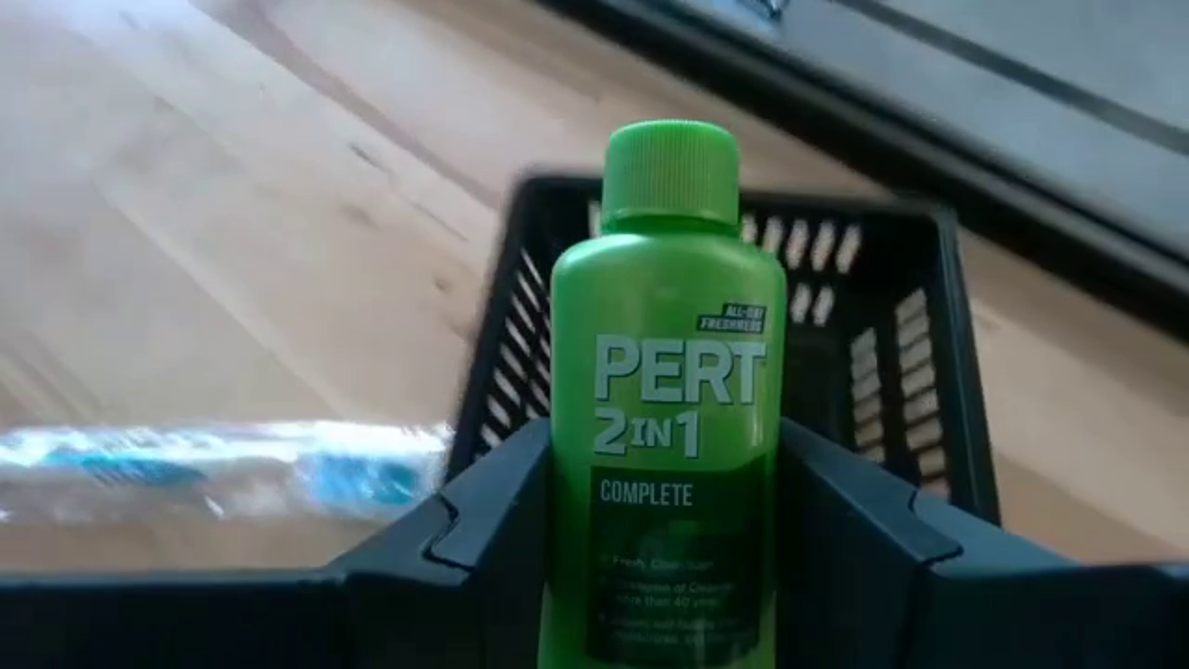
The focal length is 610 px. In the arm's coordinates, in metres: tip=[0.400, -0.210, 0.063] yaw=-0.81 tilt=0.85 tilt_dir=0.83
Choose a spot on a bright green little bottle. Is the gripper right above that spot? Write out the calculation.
Bright green little bottle: pixel (664, 407)
Going straight down, the gripper lands at: (665, 435)
Gap right in the picture: about -0.001 m
Gap up in the picture: about -0.005 m (as if seen from straight overhead; perspective puts the point's pixel above the landing spot)
Picture right, in the arm's axes = (cos(yaw), sin(yaw)) = (cos(-0.81), sin(-0.81)) = (0.689, -0.724)
Picture up, in the arm's axes = (-sin(yaw), cos(yaw)) = (0.724, 0.689)
Move = gap right * picture right + gap up * picture up = -0.001 * (0.689, -0.724) + (-0.005) * (0.724, 0.689) = (-0.004, -0.003) m
Goal = tip + move = (0.400, -0.210) + (-0.004, -0.003) = (0.396, -0.213) m
Distance to move = sqrt((-0.004)^2 + (-0.003)^2) = 0.005 m
Lined up (within 0.02 m)? 0.005 < 0.02, so yes
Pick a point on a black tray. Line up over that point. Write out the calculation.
Black tray: pixel (875, 355)
Going straight down, the gripper lands at: (665, 435)
Gap right in the picture: about 0.061 m
Gap up in the picture: about 0.038 m
Picture right, in the arm's axes = (cos(yaw), sin(yaw)) = (cos(-0.81), sin(-0.81)) = (0.689, -0.724)
Picture up, in the arm's axes = (-sin(yaw), cos(yaw)) = (0.724, 0.689)
Move = gap right * picture right + gap up * picture up = 0.061 * (0.689, -0.724) + 0.038 * (0.724, 0.689) = (0.070, -0.018) m
Goal = tip + move = (0.400, -0.210) + (0.070, -0.018) = (0.470, -0.228) m
Distance to move = sqrt(0.070^2 + (-0.018)^2) = 0.072 m
Lined up before the move (within 0.02 m)? 0.072 >= 0.02, so no
